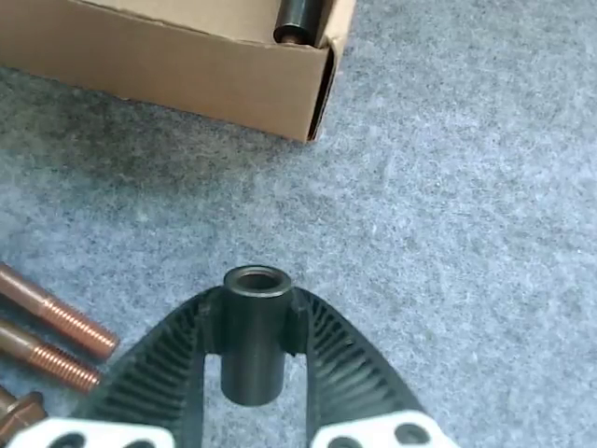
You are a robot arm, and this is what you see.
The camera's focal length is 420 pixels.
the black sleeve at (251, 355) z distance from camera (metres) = 0.115
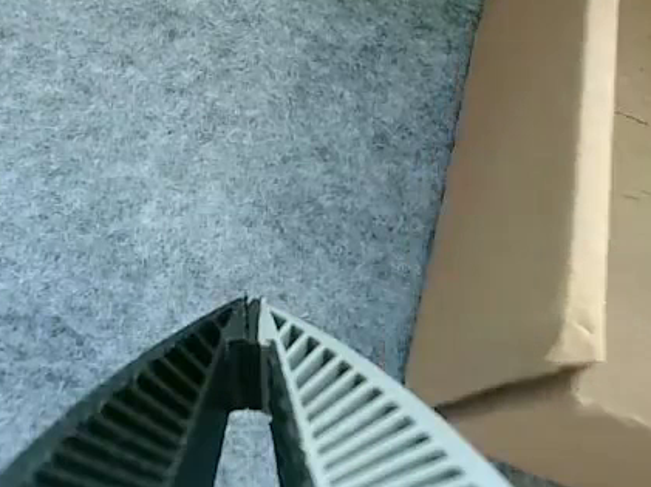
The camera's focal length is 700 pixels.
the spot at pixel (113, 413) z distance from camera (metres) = 0.096
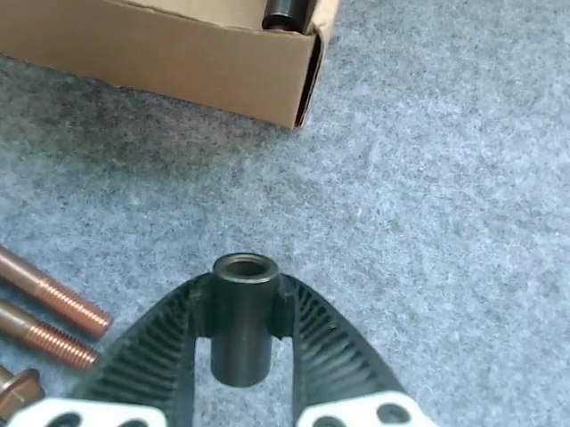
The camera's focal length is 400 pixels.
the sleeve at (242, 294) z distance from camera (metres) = 0.109
